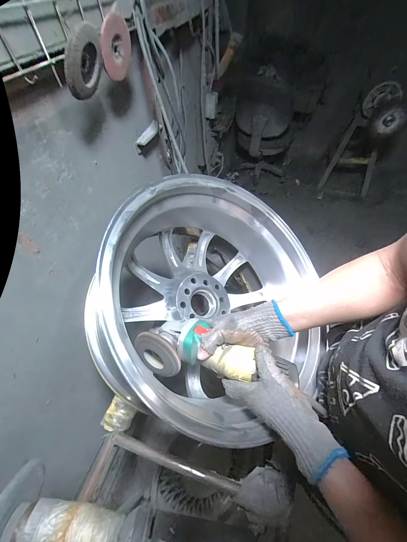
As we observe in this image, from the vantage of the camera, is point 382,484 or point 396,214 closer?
point 382,484

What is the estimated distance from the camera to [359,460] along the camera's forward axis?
0.273 metres

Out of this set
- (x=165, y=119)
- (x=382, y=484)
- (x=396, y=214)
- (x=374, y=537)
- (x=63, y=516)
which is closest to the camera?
(x=374, y=537)

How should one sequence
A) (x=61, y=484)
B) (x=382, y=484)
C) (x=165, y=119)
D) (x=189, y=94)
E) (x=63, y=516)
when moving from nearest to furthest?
(x=382, y=484)
(x=63, y=516)
(x=165, y=119)
(x=61, y=484)
(x=189, y=94)

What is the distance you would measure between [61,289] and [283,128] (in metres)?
1.679

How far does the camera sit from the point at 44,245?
1.485ft

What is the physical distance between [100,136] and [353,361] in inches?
25.49

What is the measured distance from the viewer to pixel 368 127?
142.7 centimetres

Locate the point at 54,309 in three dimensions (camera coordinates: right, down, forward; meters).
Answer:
(-0.344, 0.090, 0.518)

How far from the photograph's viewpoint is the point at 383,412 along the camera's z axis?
22.3 cm

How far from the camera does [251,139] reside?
1.490 metres

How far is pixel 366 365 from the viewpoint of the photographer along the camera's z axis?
0.261m

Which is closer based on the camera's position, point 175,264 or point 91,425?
point 175,264

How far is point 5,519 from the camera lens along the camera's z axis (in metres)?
0.312

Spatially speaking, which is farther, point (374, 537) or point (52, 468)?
point (52, 468)

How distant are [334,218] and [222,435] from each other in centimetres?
187.7

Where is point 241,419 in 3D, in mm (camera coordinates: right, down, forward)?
(61, 241, 365)

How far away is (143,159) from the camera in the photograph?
0.687 m

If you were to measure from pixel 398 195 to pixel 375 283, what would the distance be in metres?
1.872

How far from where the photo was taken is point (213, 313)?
0.536m

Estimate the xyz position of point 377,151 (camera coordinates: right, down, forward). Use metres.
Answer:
(1.191, -0.817, 1.537)

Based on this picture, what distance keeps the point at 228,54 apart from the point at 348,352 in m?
1.177

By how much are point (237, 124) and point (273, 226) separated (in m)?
1.268
